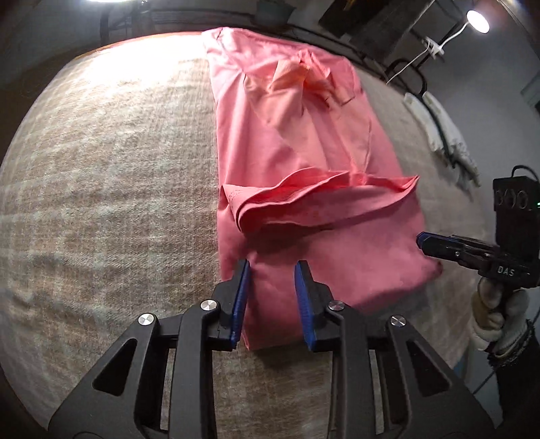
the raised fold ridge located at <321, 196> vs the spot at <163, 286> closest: spot at <163, 286>
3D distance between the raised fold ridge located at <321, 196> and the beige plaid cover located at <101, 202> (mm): 181
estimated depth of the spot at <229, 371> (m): 0.116
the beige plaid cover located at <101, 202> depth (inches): 5.2
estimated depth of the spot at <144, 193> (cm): 14.4
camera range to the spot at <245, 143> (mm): 172
